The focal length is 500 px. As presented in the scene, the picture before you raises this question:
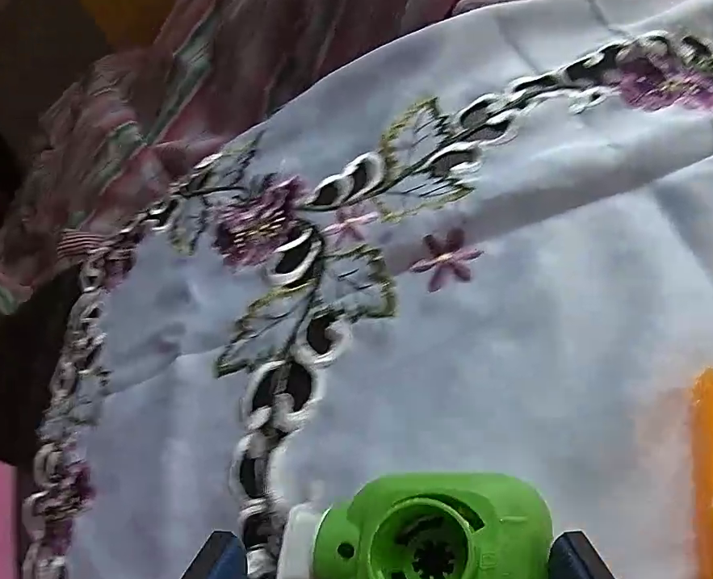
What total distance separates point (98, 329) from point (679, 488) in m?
0.345

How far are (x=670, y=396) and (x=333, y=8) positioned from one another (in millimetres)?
425

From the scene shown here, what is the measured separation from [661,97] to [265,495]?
0.258 m

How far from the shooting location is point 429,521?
0.360ft

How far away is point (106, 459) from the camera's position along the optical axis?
239 mm

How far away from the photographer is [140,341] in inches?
10.98

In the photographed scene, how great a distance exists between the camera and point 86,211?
0.551 m

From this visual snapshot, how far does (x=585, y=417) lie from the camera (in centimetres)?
14.1

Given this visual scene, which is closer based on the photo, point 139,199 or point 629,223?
point 629,223

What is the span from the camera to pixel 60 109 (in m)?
0.707

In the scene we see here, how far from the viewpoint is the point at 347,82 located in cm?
31.1

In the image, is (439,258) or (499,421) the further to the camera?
(439,258)

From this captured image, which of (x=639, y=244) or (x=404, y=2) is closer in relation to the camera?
(x=639, y=244)

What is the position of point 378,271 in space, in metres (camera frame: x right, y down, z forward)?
(0.009, -0.008, 0.217)

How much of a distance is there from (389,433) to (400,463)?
0.042 feet

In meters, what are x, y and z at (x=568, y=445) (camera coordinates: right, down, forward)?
(0.066, 0.047, 0.139)

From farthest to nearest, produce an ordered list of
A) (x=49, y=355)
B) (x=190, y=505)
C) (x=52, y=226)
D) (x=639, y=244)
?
(x=52, y=226) → (x=49, y=355) → (x=190, y=505) → (x=639, y=244)

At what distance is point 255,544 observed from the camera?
0.552 feet

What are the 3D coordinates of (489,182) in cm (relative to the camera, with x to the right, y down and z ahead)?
(5.8, -4.9, 21.4)

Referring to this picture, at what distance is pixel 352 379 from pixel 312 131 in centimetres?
18.2

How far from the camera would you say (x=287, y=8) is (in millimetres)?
442

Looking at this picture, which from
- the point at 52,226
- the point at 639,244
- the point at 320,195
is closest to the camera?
the point at 639,244

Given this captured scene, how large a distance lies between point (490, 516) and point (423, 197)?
0.519ft
